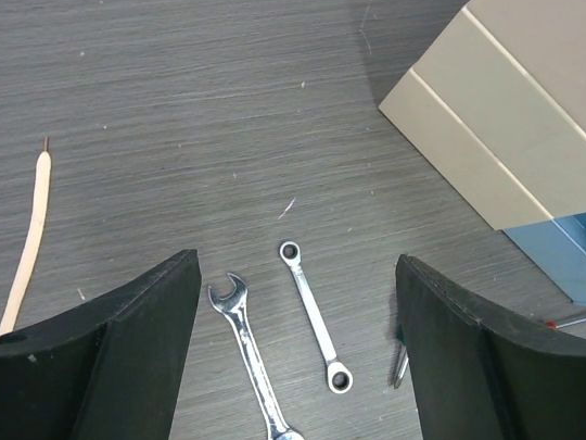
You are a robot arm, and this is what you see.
estimated depth of the thin pale wooden stick at (29, 238) = 13.8 inches
pixel (385, 135) depth (from camera) = 16.3 inches
pixel (107, 308) depth from viewpoint = 3.7 inches
